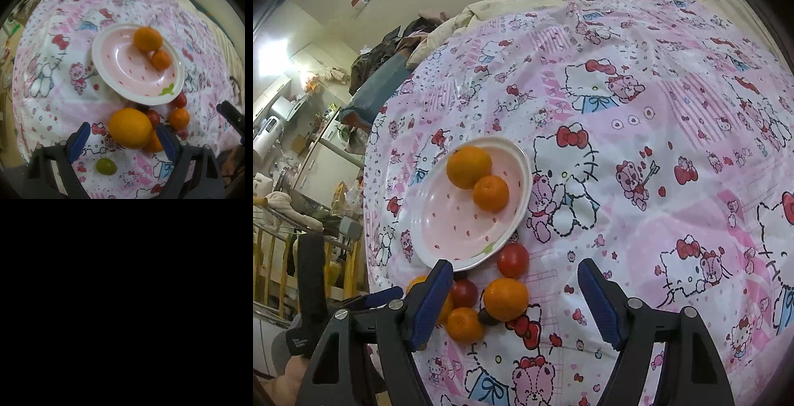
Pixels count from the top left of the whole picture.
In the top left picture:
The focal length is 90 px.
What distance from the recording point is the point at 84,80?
0.14m

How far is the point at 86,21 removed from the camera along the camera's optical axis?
0.519 feet

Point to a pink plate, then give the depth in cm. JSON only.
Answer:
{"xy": [107, 73], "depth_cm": 13.9}

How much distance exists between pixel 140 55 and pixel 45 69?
192 mm

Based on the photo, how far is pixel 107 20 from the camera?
0.18 meters

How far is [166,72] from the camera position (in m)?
0.19

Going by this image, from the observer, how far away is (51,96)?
0.12 m

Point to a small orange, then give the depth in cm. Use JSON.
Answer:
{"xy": [161, 60], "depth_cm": 16.5}

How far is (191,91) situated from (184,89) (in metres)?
0.03

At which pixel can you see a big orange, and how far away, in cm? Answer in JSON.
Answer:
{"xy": [130, 127], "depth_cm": 10.7}

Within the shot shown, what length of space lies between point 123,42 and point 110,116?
157mm

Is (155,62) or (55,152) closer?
(55,152)

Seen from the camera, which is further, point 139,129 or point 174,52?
point 174,52

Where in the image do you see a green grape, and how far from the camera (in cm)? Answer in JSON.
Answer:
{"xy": [106, 166], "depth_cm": 10.8}

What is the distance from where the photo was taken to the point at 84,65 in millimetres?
144

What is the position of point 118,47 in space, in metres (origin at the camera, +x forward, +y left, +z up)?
(0.177, 0.009, 0.107)

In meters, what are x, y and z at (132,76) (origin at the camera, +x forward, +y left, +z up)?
(0.172, -0.017, 0.041)

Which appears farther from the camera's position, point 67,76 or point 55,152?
point 67,76

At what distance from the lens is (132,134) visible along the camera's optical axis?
106 mm

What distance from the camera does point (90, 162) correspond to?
0.385ft

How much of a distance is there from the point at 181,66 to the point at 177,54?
0.122 ft
